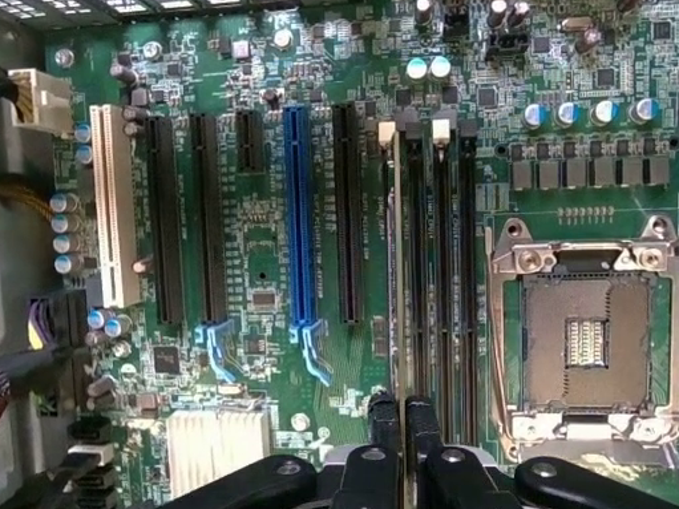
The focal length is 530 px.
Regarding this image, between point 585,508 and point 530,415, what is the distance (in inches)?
5.13

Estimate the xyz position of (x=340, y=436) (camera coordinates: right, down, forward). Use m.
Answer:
(0.001, 0.080, 0.230)

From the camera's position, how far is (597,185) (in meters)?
0.20

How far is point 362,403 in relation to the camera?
227 mm

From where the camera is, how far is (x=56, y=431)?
0.24 meters

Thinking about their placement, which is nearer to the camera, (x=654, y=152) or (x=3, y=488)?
(x=654, y=152)

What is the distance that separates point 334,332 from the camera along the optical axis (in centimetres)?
22.6

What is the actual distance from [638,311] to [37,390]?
228mm

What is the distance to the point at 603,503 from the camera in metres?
0.09

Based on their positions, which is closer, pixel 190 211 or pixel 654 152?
pixel 654 152

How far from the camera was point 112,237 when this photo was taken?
0.731 feet

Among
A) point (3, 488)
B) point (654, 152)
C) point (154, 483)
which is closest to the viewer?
point (654, 152)

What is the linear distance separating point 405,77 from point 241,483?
0.559 ft

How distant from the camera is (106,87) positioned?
0.23m

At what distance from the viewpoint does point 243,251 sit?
230mm

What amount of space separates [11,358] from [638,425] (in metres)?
0.24

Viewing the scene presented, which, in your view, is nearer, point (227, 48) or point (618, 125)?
point (618, 125)

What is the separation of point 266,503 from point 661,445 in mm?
181

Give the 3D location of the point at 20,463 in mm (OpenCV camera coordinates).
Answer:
(-140, 92, 231)

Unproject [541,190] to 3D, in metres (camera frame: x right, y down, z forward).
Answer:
(0.081, -0.026, 0.208)

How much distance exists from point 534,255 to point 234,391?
14.0 centimetres

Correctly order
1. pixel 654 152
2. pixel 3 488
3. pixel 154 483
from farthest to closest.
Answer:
pixel 154 483 → pixel 3 488 → pixel 654 152

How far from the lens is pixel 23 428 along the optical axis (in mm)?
233
